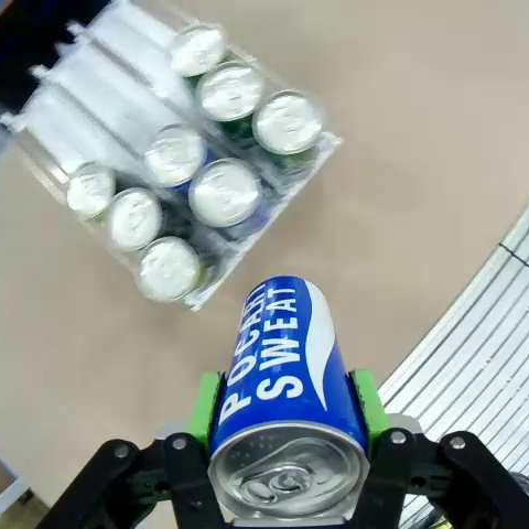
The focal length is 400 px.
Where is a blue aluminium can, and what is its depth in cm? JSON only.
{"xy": [289, 440], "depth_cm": 9.8}
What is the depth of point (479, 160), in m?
0.427
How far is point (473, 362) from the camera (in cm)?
57.4
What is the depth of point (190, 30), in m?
0.290
